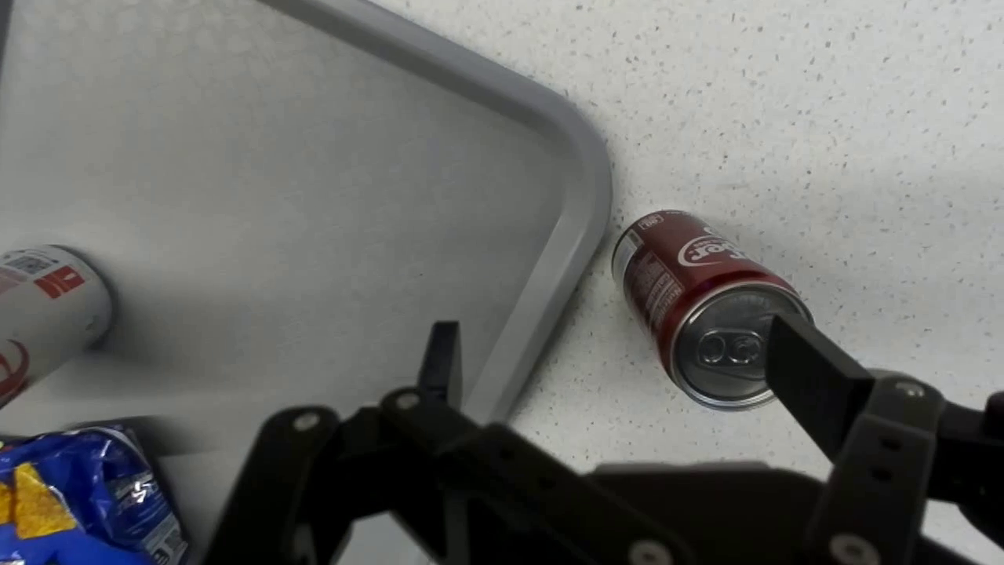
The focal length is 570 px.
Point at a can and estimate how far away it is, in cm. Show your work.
Position in the image: (706, 297)
Edges: (662, 364), (743, 253)
Apparent size = √((743 − 662)² + (364 − 253)²) = 137 px
Physical size ≈ 5.3 cm
Distance = focal length × physical size ÷ apparent size = 570 × 5.3 ÷ 137 = 22.1 cm
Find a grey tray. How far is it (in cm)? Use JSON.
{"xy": [322, 187], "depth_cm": 28.5}
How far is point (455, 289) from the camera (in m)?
0.31
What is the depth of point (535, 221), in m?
0.30
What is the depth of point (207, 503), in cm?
34.7
